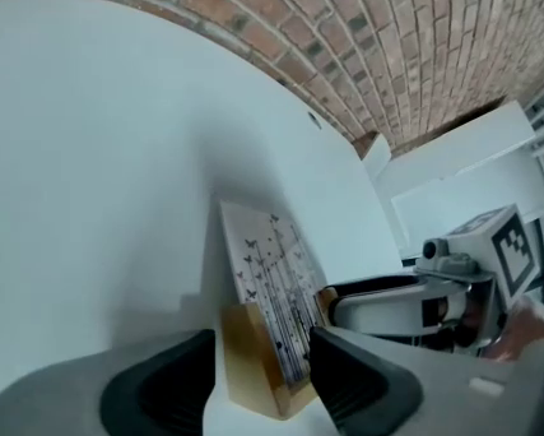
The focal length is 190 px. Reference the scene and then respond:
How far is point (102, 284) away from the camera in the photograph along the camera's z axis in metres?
0.069

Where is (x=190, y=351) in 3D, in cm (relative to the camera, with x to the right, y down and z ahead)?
(-3.2, 5.2, 6.1)

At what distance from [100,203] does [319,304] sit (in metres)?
0.161

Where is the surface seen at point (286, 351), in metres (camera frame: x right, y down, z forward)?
(0.008, 0.071, 0.089)

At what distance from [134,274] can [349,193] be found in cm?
46.9

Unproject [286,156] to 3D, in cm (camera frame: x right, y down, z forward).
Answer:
(2.0, -8.9, 27.1)

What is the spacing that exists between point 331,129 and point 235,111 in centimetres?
51.8

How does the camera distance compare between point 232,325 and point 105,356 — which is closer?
point 105,356

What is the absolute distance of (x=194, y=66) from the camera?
0.199m

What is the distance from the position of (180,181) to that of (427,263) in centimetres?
24.0

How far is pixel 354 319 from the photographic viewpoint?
0.393ft

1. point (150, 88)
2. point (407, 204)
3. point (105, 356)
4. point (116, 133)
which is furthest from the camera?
point (407, 204)

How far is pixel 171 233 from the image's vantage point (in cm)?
10.8

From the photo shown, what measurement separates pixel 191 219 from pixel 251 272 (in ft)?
0.173

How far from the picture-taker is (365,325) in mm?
116

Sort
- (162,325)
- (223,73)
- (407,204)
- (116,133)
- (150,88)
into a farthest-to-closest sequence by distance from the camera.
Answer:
1. (407,204)
2. (223,73)
3. (150,88)
4. (116,133)
5. (162,325)

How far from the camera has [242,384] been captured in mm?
92

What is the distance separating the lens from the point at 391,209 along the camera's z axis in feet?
4.045

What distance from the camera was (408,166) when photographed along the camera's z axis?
1.143 m

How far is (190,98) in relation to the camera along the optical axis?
0.559ft

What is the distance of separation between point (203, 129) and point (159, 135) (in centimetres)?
4.7

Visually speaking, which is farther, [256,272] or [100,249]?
[256,272]

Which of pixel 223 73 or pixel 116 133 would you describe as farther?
pixel 223 73
